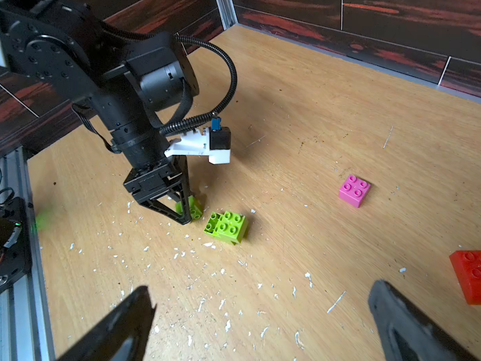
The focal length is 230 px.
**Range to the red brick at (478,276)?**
23.6 cm.

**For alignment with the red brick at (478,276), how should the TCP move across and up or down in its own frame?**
Right 22.7 cm, down 11.4 cm.

